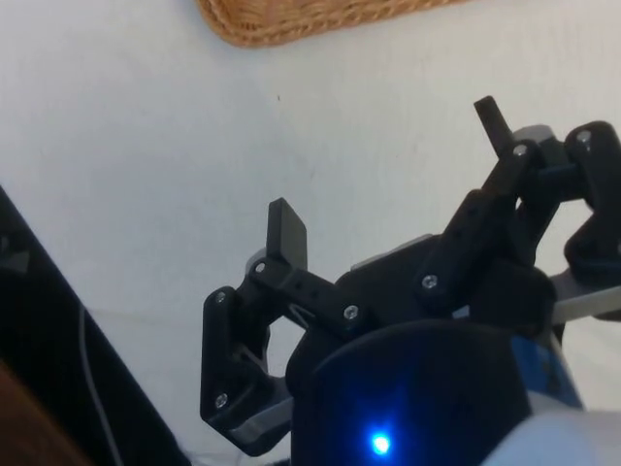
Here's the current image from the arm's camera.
pixel <245, 213> depth (from camera)	61 centimetres
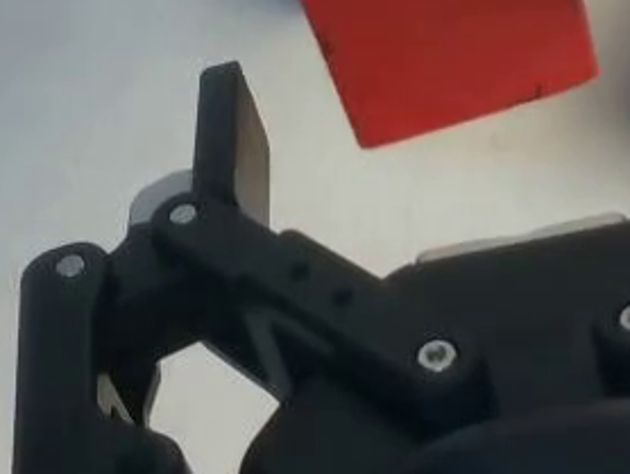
pixel <116, 96> depth (from camera)	33 centimetres
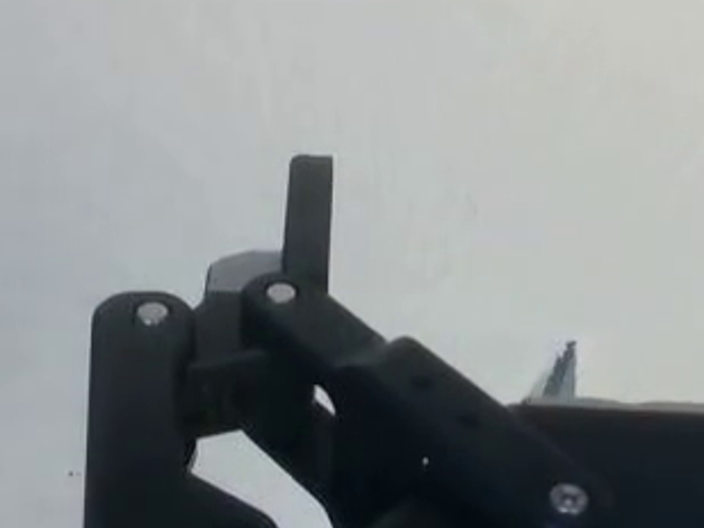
pixel <655, 315> depth (from camera)	73 centimetres
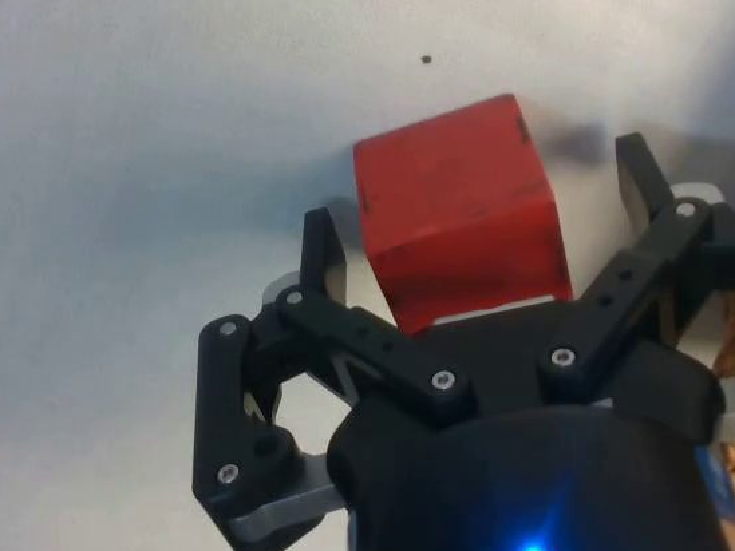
pixel <429, 96> depth (from camera)	24 centimetres
